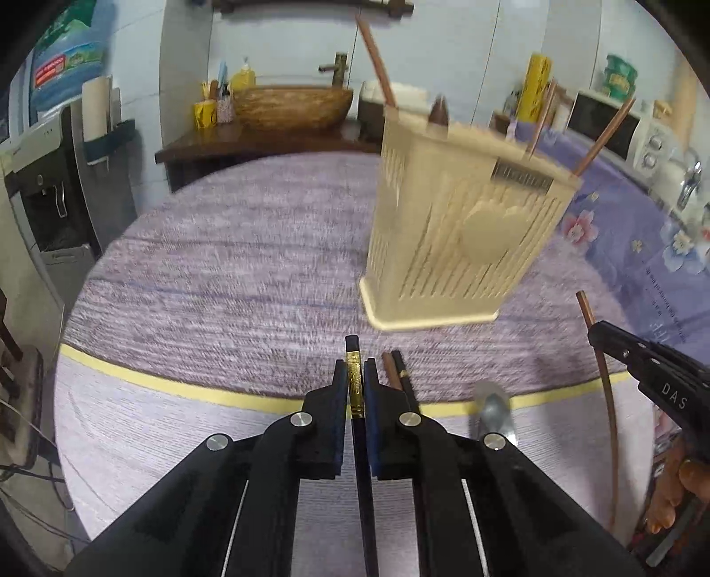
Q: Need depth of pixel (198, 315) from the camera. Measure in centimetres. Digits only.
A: 20.4
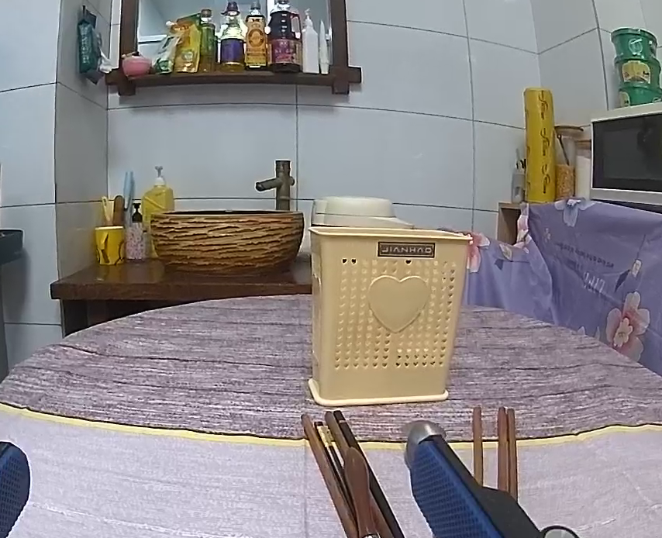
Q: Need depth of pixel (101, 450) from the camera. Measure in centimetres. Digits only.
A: 30.8
